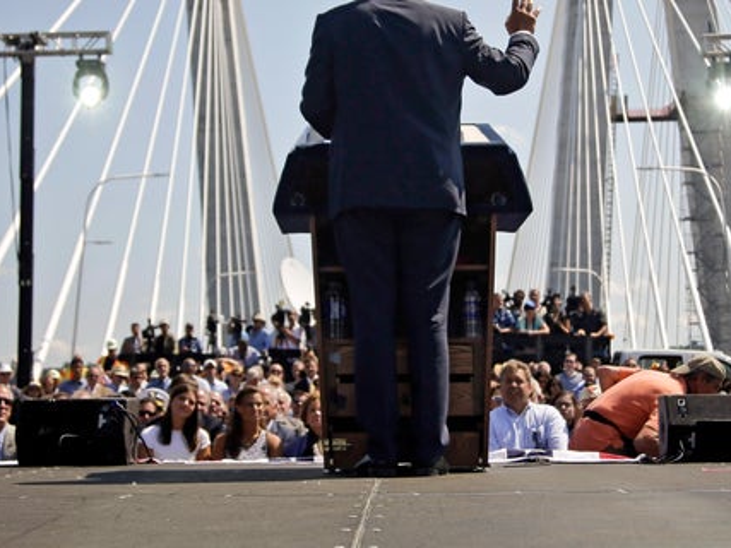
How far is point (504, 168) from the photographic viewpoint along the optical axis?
614cm

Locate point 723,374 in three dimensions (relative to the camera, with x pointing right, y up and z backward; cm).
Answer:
(197, -55, -826)

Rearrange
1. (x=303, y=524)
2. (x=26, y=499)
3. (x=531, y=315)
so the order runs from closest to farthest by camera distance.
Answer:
(x=303, y=524) → (x=26, y=499) → (x=531, y=315)

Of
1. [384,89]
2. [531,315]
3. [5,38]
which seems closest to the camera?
[384,89]

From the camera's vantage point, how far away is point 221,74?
35.2 m

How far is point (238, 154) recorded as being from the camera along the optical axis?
35941 millimetres

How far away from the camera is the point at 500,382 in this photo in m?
8.68

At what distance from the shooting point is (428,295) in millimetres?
5698

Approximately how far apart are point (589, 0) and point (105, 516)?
32241mm

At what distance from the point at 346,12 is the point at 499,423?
3.43 metres

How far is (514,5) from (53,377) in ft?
37.1

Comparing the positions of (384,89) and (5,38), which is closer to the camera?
(384,89)

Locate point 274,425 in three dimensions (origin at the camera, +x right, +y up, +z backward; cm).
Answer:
(-56, -94, -938)

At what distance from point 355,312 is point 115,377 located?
11929 millimetres

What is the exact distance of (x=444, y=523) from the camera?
3.59 meters

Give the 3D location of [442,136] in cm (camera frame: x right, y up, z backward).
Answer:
(29, 52, -572)

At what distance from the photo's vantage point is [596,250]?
116 ft

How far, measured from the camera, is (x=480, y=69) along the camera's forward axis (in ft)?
19.2

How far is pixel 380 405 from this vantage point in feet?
18.6

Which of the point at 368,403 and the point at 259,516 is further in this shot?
the point at 368,403

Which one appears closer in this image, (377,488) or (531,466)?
(377,488)

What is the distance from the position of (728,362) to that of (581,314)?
9.10ft

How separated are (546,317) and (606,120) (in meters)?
12.0
